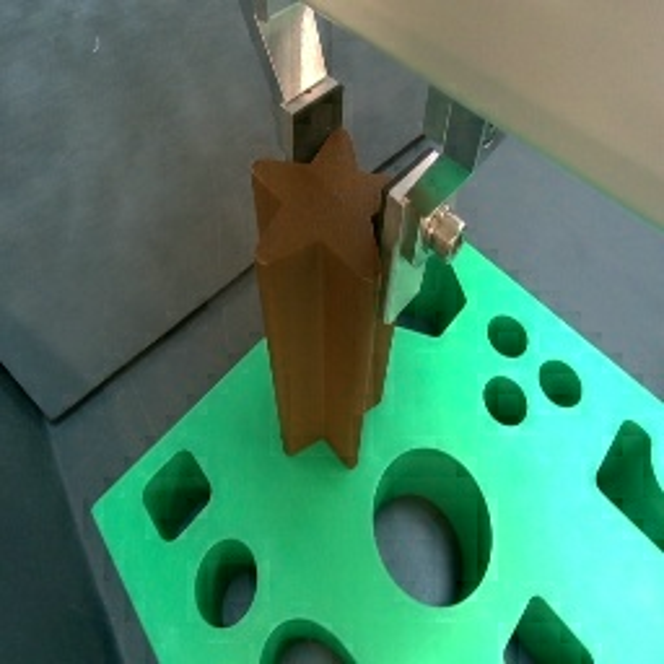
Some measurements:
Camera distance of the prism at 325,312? Roughly 5.6in
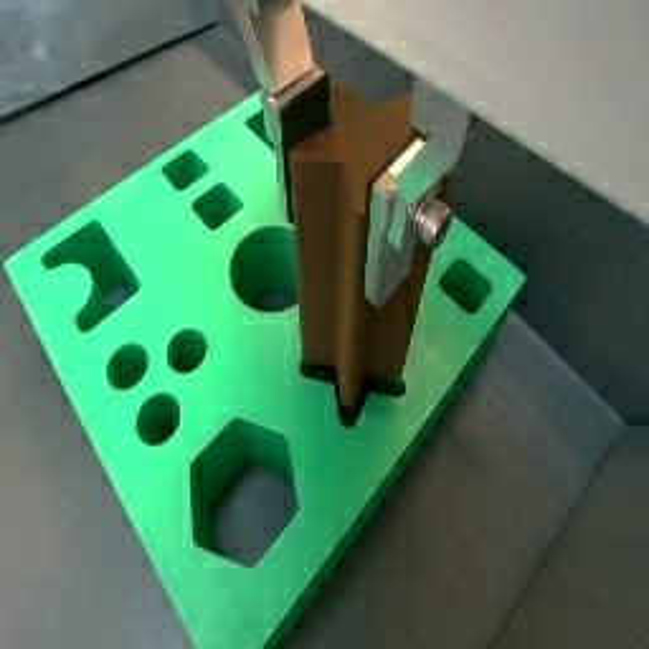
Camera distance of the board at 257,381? Roughly 8.4in
